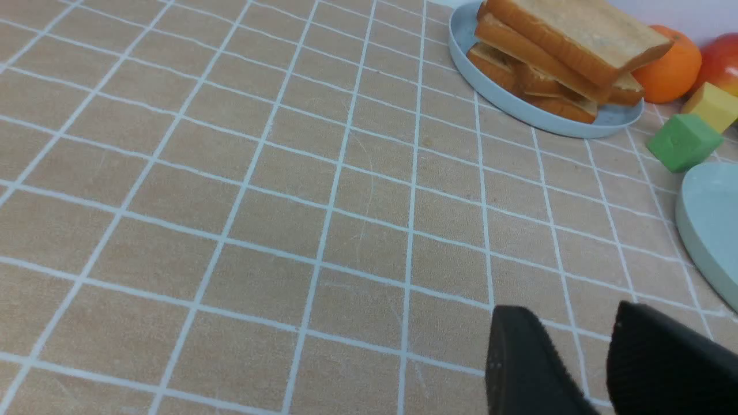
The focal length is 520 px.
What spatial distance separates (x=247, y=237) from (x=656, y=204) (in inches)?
11.77

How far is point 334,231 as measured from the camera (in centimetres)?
26.0

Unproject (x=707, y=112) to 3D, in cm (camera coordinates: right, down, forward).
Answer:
(29.6, -9.0, 46.1)

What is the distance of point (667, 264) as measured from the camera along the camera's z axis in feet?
1.093

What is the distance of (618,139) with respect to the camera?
1.408ft

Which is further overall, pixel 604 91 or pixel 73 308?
pixel 604 91

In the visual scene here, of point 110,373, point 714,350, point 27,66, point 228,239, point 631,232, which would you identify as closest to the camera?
point 714,350

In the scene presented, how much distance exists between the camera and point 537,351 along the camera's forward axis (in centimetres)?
9.1

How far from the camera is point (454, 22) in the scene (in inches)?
17.74

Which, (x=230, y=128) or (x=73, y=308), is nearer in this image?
(x=73, y=308)

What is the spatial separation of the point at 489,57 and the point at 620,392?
0.336m

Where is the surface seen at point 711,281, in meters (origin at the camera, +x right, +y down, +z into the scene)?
(0.213, 0.043, 0.328)

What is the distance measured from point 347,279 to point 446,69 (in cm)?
24.9

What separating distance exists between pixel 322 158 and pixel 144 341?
14.6cm

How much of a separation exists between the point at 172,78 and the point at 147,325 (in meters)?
0.169

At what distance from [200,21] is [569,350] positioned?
0.312 m

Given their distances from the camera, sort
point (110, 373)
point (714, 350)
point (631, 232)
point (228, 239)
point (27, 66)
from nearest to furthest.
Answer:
point (714, 350), point (110, 373), point (228, 239), point (27, 66), point (631, 232)

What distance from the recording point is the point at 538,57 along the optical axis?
1.258ft

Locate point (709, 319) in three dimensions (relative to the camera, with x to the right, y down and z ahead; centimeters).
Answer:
(19.7, 6.2, 30.6)

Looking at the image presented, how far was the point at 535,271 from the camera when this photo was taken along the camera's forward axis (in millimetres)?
287

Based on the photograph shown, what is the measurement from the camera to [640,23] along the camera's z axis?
400 mm

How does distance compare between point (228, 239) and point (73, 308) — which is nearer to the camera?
point (73, 308)

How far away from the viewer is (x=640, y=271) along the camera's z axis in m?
0.318
